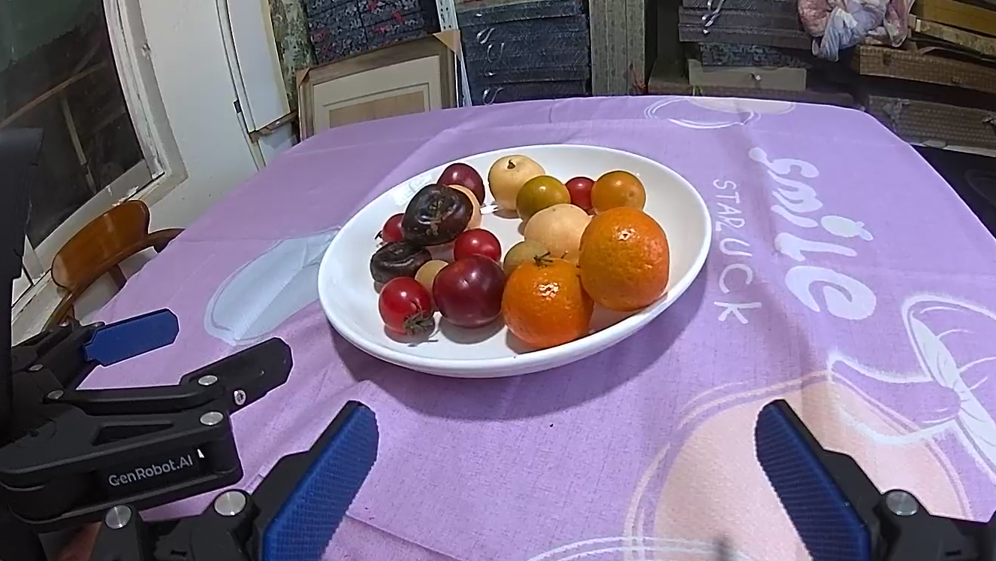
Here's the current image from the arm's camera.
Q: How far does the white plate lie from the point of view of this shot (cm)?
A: approx. 28.1 cm
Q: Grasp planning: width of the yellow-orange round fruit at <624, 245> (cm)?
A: approx. 4.1 cm
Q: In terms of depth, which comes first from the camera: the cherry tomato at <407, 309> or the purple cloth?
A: the purple cloth
